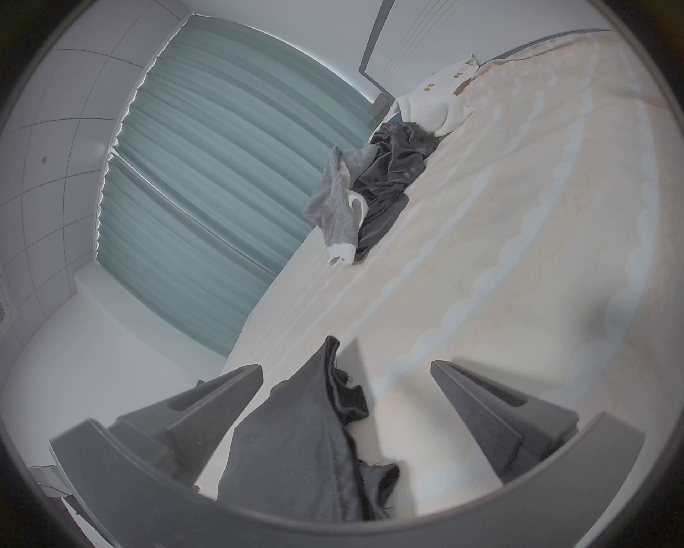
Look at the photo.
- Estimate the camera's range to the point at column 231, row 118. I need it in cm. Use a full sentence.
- From the lens, the point at column 231, row 118 is about 107.5 centimetres away.
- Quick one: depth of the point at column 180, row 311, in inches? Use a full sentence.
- The depth of the point at column 180, row 311 is 72.7 inches.
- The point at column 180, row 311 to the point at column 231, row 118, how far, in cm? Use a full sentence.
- The Euclidean distance from the point at column 180, row 311 to the point at column 231, row 118 measures 220.4 centimetres.
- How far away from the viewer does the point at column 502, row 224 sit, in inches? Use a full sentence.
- The estimated depth of the point at column 502, row 224 from the camera is 4.4 inches.
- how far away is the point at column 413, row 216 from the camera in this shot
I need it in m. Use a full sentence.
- Relative to the camera, the point at column 413, row 216 sits at a depth of 0.230 metres.
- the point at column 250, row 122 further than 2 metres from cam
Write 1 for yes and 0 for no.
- 0
